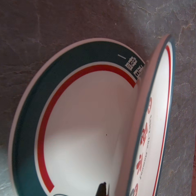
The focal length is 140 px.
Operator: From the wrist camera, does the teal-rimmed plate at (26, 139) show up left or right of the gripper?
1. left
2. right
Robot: 1
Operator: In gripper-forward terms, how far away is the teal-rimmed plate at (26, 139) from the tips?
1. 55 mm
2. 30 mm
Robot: 2
